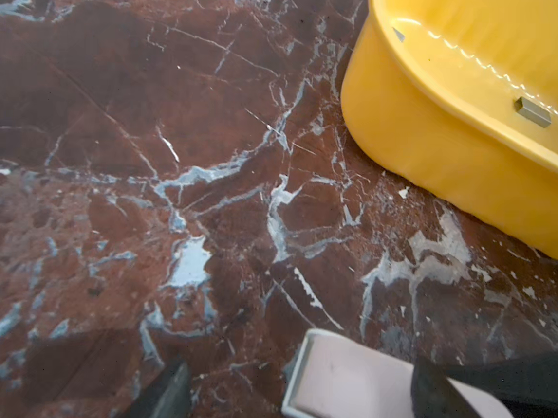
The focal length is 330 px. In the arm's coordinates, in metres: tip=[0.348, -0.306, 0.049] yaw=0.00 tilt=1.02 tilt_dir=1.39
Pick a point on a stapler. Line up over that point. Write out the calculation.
Stapler: at (339, 396)
Where the gripper would land: (269, 383)
Gap right in the image ≈ 0.015 m
Gap up in the image ≈ -0.004 m
Image right, in the arm's axes = (cos(yaw), sin(yaw)) = (cos(0.00), sin(0.00)) = (1.000, 0.000)
Image up, in the arm's axes = (-sin(yaw), cos(yaw)) = (0.000, 1.000)
Move = gap right × image right + gap up × image up = 0.015 × (1.000, 0.000) + (-0.004) × (0.000, 1.000) = (0.015, -0.004) m
Target = tip + move = (0.348, -0.306) + (0.015, -0.004) = (0.363, -0.310) m
Distance to move = √(0.015² + (-0.004)²) = 0.016 m
Lined up before moving (within 0.02 m)? 0.016 < 0.02, so yes
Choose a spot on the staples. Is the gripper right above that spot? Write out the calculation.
Staples: at (531, 114)
Where the gripper would land: (269, 383)
Gap right in the image ≈ 0.190 m
Gap up in the image ≈ 0.164 m
Image right, in the arm's axes = (cos(yaw), sin(yaw)) = (cos(0.00), sin(0.00)) = (1.000, 0.000)
Image up, in the arm's axes = (-sin(yaw), cos(yaw)) = (0.000, 1.000)
Move = gap right × image right + gap up × image up = 0.190 × (1.000, 0.000) + 0.164 × (0.000, 1.000) = (0.190, 0.164) m
Target = tip + move = (0.348, -0.306) + (0.190, 0.164) = (0.538, -0.142) m
Distance to move = √(0.190² + 0.164²) = 0.251 m
Lined up (within 0.02 m)? 0.251 ≥ 0.02, so no
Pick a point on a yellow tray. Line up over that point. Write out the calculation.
Yellow tray: at (417, 136)
Where the gripper would land: (269, 383)
Gap right in the image ≈ 0.056 m
Gap up in the image ≈ 0.092 m
Image right, in the arm's axes = (cos(yaw), sin(yaw)) = (cos(0.00), sin(0.00)) = (1.000, 0.000)
Image up, in the arm's axes = (-sin(yaw), cos(yaw)) = (0.000, 1.000)
Move = gap right × image right + gap up × image up = 0.056 × (1.000, 0.000) + 0.092 × (0.000, 1.000) = (0.056, 0.092) m
Target = tip + move = (0.348, -0.306) + (0.056, 0.092) = (0.404, -0.214) m
Distance to move = √(0.056² + 0.092²) = 0.108 m
Lined up before moving (within 0.02 m)? 0.108 ≥ 0.02, so no
